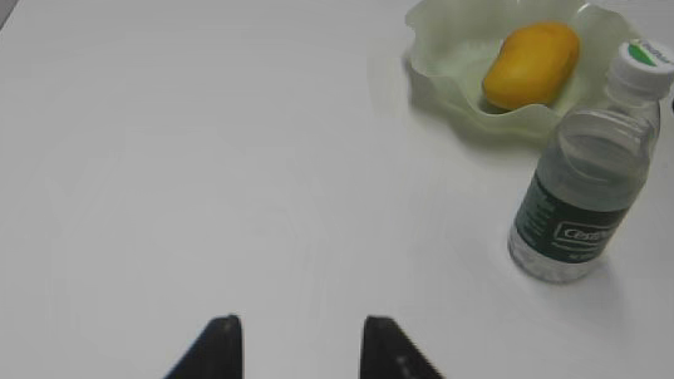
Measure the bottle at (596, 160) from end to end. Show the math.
Real size ≈ 17.1 cm
Endpoints: (538, 278), (656, 42)
Size in the image = sqrt((656 - 538)^2 + (278 - 42)^2) = 264 px
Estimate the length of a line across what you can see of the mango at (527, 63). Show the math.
Real size ≈ 6.1 cm
Endpoints: (501, 49), (564, 83)
Size in the image = sqrt((564 - 501)^2 + (83 - 49)^2) = 72 px
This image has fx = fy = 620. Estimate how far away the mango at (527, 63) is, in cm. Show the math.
Distance = focal length * real size / size in the image = 620 * 6.1 / 72 = 52.5 cm
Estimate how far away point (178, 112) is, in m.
0.55
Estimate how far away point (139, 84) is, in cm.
57.7
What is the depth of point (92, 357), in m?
0.39
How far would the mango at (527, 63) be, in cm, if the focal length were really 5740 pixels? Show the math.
Distance = focal length * real size / size in the image = 5740 * 6.1 / 72 = 486.3 cm
